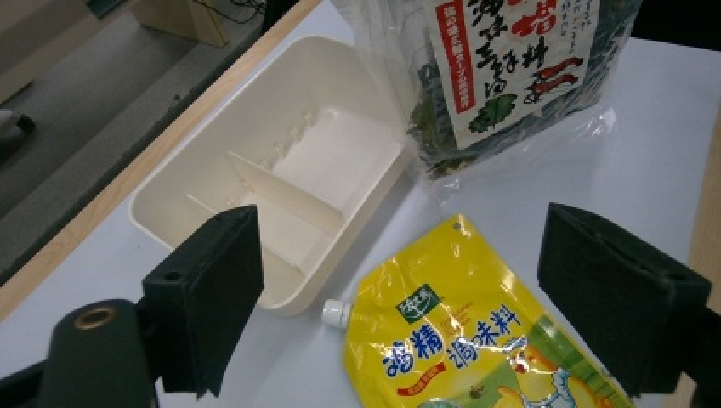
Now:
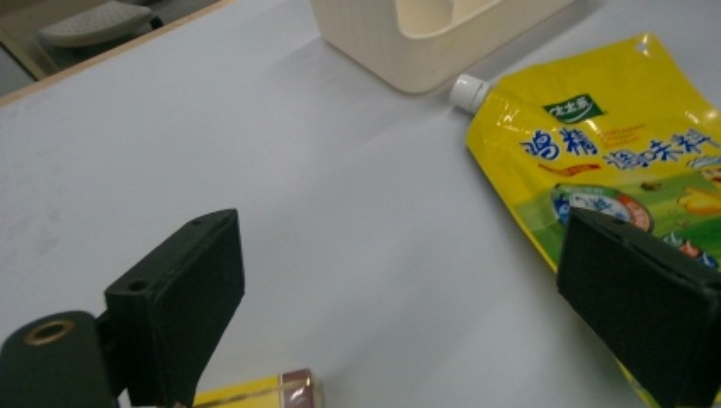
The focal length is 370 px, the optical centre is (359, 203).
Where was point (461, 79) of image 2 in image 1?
[328, 305]
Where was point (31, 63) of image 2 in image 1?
out of view
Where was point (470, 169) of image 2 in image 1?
[353, 386]
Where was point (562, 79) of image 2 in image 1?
[405, 271]
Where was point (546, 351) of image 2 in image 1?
out of view
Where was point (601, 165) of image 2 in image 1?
[445, 364]
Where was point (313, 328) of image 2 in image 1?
out of view
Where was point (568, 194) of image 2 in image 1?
out of view
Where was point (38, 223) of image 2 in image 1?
out of view
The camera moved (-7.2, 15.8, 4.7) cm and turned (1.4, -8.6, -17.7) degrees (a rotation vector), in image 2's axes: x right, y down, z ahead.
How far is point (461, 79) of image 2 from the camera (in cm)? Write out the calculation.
In image 1: (328, 305)
Lens distortion: small
Without the rotation = (328, 305) rotated by (-1.4, 8.6, 17.7) degrees = (352, 308)
Shift in y = 308 - 79 = 229 px
Pixels from centre = 308 - 203 = 105 px
Depth = (focal length * move down - pixels from centre * move ahead) / shift = (370 * 15.8 - 105 * 4.7) / 229 = (5846 - 493.5) / 229 = 5352.5 / 229 = 23.4 cm
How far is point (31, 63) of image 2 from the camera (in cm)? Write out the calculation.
In image 1: out of view, so can't triangulate
Depth by eye ~ 106.6 cm
